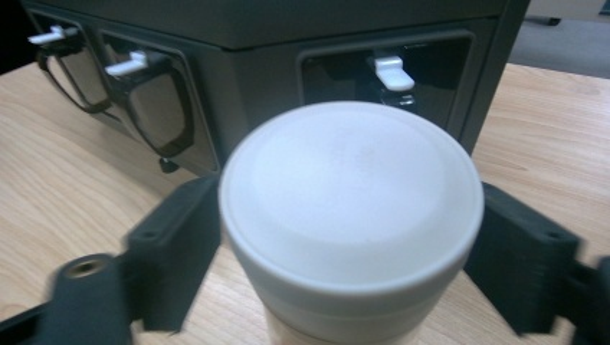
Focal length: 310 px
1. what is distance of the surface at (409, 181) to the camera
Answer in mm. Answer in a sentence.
Seen from the camera, the surface at (409, 181) lies at a depth of 87mm.
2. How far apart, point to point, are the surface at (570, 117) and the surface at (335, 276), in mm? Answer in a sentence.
The vector from the surface at (570, 117) to the surface at (335, 276) has a length of 386mm.
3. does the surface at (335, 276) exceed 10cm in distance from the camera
no
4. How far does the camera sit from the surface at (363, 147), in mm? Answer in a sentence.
The estimated depth of the surface at (363, 147) from the camera is 97mm.
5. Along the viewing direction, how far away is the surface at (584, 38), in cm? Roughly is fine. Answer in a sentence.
Relative to the camera, the surface at (584, 38) sits at a depth of 172cm.
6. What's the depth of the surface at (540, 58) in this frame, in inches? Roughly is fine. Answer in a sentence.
The distance from the camera to the surface at (540, 58) is 64in.
